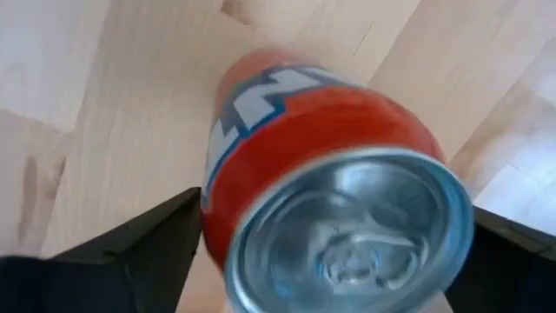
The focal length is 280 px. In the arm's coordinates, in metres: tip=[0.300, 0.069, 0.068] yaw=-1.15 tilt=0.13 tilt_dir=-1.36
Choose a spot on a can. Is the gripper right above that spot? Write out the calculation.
Can: pixel (336, 204)
Spot straight below the gripper: (305, 204)
Error right in the image ≈ -0.001 m
Error up in the image ≈ 0.021 m
Image right, in the arm's axes = (cos(yaw), sin(yaw)) = (cos(-1.15), sin(-1.15)) = (0.408, -0.913)
Image up, in the arm's axes = (-sin(yaw), cos(yaw)) = (0.913, 0.408)
Move = error right * image right + error up * image up = -0.001 * (0.408, -0.913) + 0.021 * (0.913, 0.408) = (0.019, 0.009) m
Target = tip + move = (0.300, 0.069) + (0.019, 0.009) = (0.319, 0.078) m
Length of the move = sqrt(0.019^2 + 0.009^2) = 0.021 m
Lined up (within 0.02 m)? 0.021 >= 0.02, so no
